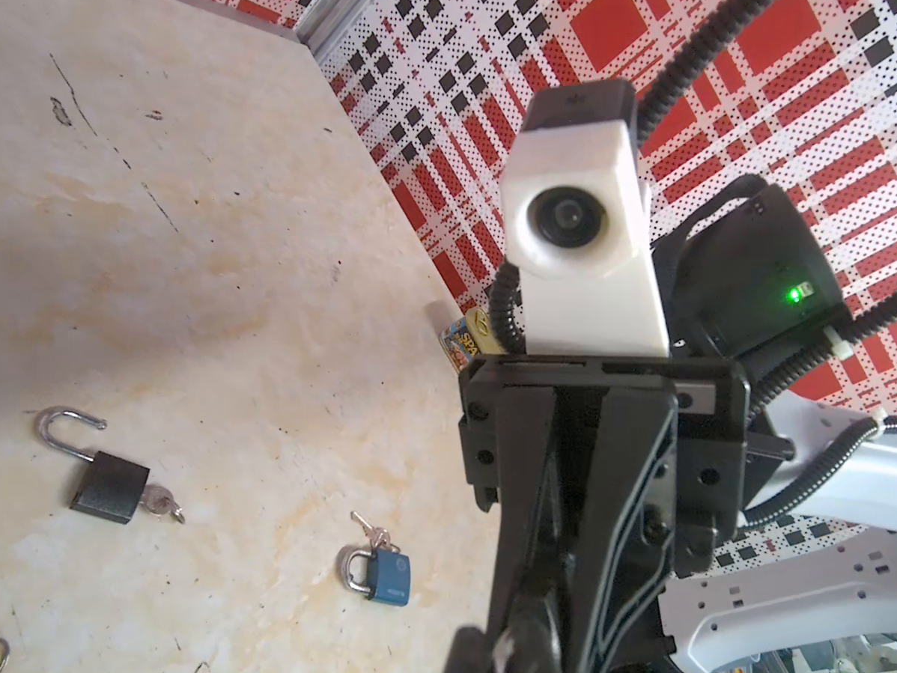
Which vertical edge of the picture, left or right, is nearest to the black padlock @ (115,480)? Left
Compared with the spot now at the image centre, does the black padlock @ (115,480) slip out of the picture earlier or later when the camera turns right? Earlier
